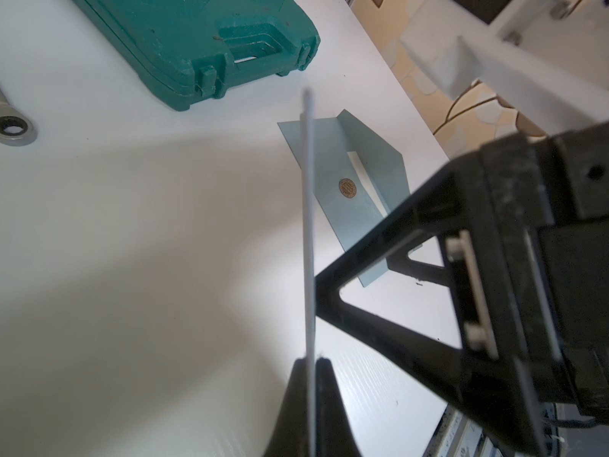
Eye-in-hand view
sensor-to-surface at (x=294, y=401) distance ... 7.2 centimeters
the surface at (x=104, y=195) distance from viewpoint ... 20.3 centimeters
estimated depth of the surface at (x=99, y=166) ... 20.9 centimeters
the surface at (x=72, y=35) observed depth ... 24.1 centimeters
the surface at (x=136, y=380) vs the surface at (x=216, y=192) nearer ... The surface at (x=136, y=380)
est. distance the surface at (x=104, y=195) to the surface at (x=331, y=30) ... 49.5 centimeters
